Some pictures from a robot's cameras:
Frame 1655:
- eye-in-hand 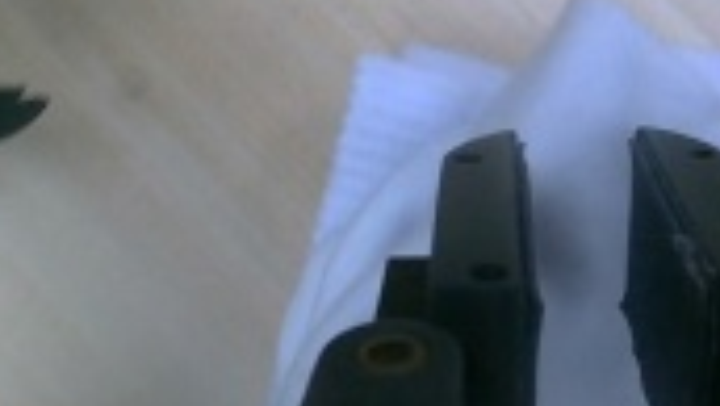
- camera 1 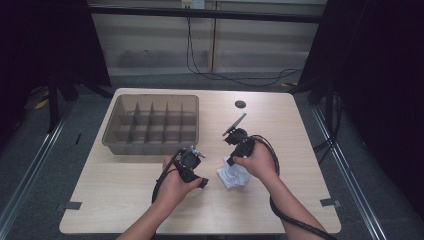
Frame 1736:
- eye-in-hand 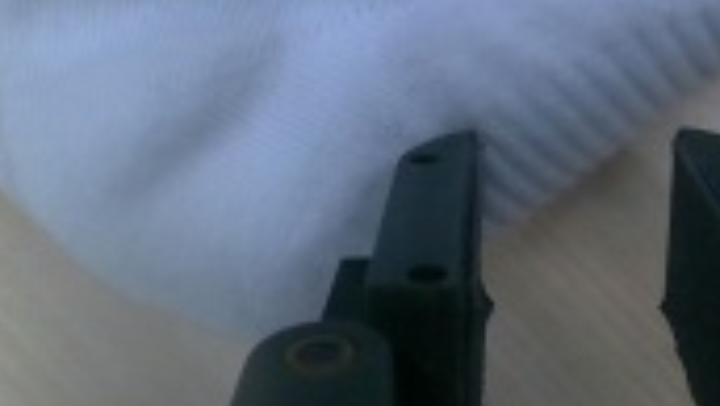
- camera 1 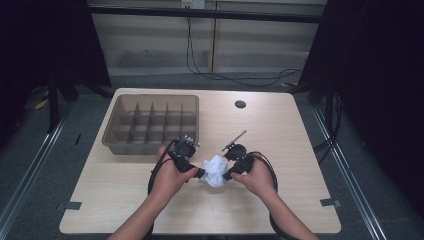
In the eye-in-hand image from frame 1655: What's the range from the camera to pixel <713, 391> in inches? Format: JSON {"result_in": 2.8}
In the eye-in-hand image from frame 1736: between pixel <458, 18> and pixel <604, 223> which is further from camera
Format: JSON {"result": "pixel <604, 223>"}
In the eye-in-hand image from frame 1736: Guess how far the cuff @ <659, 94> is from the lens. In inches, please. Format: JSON {"result_in": 3.5}
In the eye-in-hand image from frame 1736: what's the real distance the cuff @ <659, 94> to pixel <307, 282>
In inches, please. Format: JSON {"result_in": 1.6}
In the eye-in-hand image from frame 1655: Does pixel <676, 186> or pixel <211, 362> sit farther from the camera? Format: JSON {"result": "pixel <211, 362>"}
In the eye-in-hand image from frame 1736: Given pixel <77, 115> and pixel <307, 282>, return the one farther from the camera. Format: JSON {"result": "pixel <77, 115>"}
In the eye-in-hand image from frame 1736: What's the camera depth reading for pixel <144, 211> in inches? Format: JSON {"result_in": 4.0}
